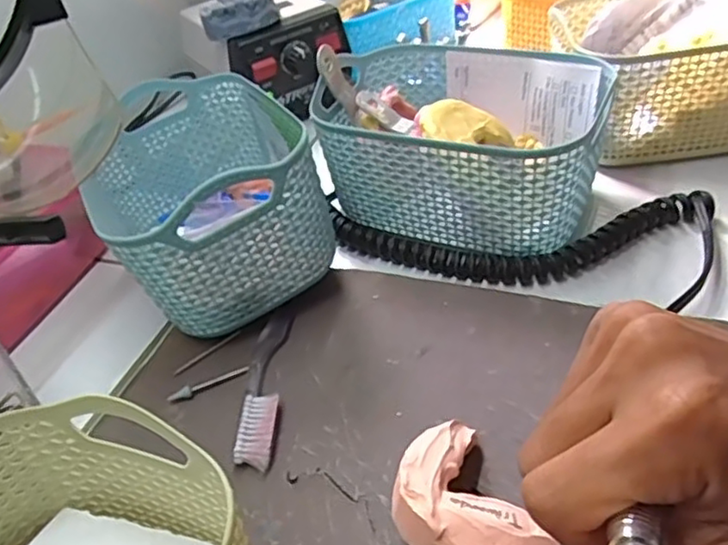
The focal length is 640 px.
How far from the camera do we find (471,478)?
274 millimetres

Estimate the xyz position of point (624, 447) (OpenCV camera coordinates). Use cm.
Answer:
(6.7, 4.5, 16.5)

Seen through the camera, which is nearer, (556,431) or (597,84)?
(556,431)

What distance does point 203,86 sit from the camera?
42.7cm

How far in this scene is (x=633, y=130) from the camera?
413 mm

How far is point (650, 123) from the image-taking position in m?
0.409

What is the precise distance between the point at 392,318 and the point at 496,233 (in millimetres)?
76

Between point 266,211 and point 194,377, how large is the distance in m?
0.099

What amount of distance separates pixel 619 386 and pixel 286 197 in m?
0.190

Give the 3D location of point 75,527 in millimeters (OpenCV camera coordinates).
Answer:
(-109, 97, 243)

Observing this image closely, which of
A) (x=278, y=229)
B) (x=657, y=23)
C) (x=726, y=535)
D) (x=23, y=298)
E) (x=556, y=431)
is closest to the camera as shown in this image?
(x=726, y=535)

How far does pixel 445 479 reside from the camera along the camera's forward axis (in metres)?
0.249

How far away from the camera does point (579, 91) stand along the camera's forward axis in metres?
0.388

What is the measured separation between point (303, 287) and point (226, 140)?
0.506 feet

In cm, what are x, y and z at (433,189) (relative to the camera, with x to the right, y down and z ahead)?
(3.9, -4.7, 36.1)

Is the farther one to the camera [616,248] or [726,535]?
[616,248]

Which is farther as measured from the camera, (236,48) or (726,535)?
(236,48)

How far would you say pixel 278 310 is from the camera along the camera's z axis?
1.180 feet

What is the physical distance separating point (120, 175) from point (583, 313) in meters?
0.306

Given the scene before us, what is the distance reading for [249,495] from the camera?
0.283 m

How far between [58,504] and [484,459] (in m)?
0.176

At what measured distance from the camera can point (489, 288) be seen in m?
0.365

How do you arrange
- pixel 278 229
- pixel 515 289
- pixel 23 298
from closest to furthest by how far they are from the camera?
pixel 278 229 < pixel 515 289 < pixel 23 298
